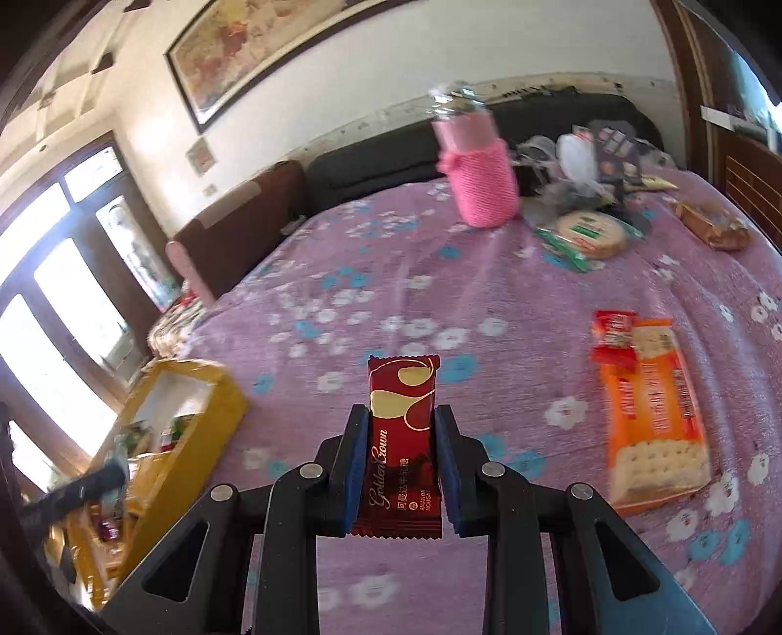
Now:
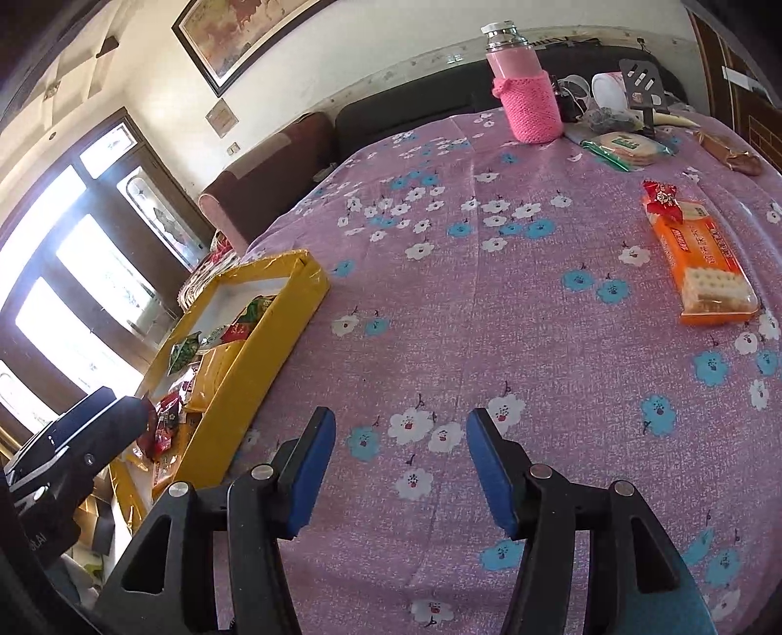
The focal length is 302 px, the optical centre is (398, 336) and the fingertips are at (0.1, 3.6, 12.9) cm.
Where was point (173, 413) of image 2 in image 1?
[117, 508]
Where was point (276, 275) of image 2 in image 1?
[205, 379]
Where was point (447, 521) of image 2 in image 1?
out of view
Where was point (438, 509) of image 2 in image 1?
out of view
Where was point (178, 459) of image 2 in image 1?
[124, 548]
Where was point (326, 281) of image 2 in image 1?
[243, 401]
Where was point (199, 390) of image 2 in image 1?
[136, 493]
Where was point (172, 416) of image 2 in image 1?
[116, 511]
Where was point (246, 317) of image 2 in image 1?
[173, 430]
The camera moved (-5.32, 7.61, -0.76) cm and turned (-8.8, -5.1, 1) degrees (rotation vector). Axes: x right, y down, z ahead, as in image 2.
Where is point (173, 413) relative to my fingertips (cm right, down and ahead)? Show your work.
Match in image 1: (117, 508)
Lens distortion: too large to triangulate
Depth ≈ 21.7 cm
Right of the camera ≈ -21.1 cm
Down from the camera ≈ 7.2 cm
Offset = (right, down, depth) - fingertips = (-21.1, 7.2, 21.7) - (0.1, 3.6, 12.9) = (-21.2, 3.6, 8.8) cm
Is that point where the fingertips would close? no
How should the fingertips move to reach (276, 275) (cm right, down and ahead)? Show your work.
Match in image 1: (205, 379)
Lens distortion: too large to triangulate
Depth ≈ 32.3 cm
Right of the camera ≈ -14.1 cm
Down from the camera ≈ -7.0 cm
Offset = (right, down, depth) - fingertips = (-14.1, -7.0, 32.3) - (0.1, 3.6, 12.9) = (-14.2, -10.6, 19.4) cm
Is that point where the fingertips would close? no
